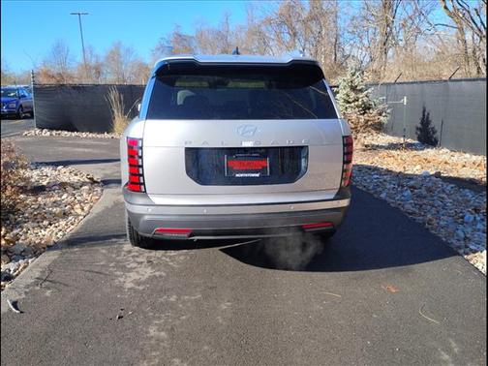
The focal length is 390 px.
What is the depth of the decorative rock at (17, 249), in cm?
342.0
